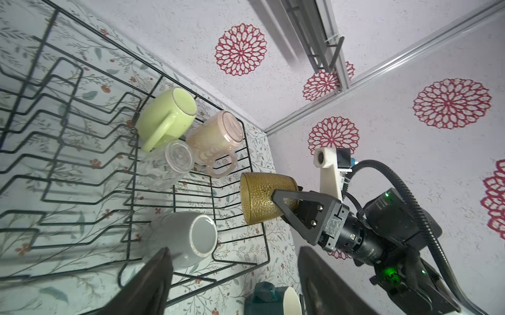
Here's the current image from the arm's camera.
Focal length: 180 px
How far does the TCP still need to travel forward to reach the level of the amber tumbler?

12.5 centimeters.

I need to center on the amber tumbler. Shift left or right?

Right.

